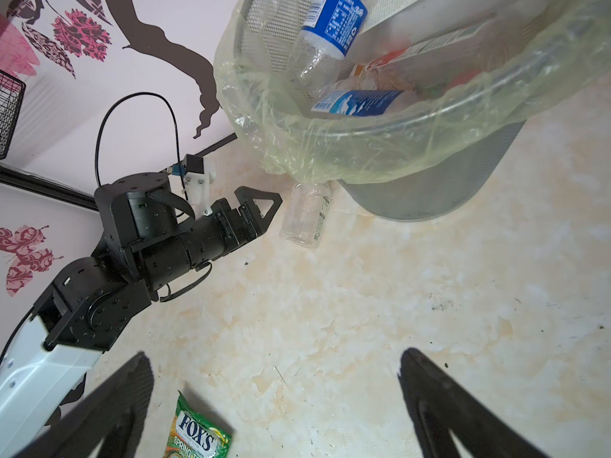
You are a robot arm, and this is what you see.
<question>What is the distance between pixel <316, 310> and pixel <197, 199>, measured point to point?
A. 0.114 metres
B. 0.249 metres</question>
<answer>B.</answer>
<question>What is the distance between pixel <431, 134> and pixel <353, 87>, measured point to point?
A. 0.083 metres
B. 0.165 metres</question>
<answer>B.</answer>
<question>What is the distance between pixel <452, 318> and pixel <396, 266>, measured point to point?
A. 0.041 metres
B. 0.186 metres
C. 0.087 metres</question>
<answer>C.</answer>
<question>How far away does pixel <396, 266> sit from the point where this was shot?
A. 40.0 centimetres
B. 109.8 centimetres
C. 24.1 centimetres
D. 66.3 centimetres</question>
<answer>A.</answer>
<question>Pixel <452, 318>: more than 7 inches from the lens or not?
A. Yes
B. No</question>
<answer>A.</answer>
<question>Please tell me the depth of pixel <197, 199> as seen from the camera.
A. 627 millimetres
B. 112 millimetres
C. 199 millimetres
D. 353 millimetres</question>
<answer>D.</answer>
